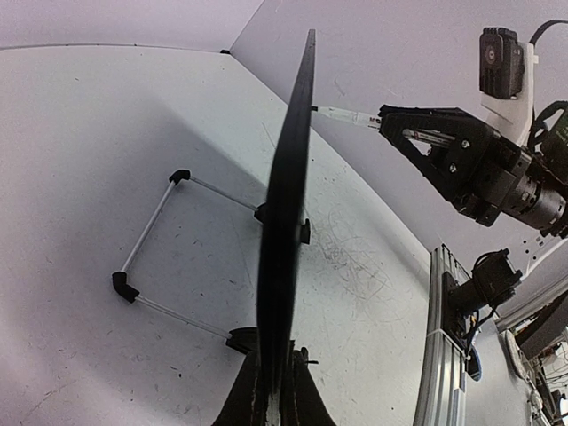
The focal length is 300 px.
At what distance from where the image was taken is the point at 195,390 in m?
0.186

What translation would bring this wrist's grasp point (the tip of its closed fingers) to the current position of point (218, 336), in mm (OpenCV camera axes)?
(-47, 54, 135)

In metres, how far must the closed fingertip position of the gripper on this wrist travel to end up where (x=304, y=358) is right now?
0.195

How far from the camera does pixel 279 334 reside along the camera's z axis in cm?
6.2

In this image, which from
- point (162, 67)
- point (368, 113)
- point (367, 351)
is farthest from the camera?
point (368, 113)

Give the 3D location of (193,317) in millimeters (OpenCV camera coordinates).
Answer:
(-67, 89, 227)

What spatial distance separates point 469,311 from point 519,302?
31.3 centimetres

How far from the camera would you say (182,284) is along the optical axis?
9.46 inches

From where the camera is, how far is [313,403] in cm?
6.2

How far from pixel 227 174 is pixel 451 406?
45.0 centimetres

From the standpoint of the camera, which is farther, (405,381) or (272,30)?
(272,30)

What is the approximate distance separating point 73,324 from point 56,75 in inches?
12.44

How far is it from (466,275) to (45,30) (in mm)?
1003

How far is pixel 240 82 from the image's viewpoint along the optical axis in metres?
0.620

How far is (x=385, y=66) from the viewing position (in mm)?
607

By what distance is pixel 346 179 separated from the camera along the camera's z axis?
0.605 m

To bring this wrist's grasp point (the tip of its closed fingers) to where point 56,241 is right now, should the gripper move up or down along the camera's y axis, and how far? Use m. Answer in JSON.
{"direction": "up", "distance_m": 0.025}

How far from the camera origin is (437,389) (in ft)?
1.064

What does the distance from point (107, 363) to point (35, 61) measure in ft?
1.255

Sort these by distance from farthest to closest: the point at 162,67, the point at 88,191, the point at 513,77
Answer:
the point at 162,67 > the point at 88,191 > the point at 513,77

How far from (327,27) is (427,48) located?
24.1cm

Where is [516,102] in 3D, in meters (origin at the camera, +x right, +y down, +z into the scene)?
(0.180, -0.079, 0.168)

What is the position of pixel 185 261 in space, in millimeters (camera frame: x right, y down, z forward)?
(-81, 48, 258)

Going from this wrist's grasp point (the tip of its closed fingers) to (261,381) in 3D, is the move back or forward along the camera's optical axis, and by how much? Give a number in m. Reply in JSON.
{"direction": "back", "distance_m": 0.022}

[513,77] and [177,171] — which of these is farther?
[177,171]

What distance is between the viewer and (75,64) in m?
0.329

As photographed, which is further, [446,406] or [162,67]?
[162,67]
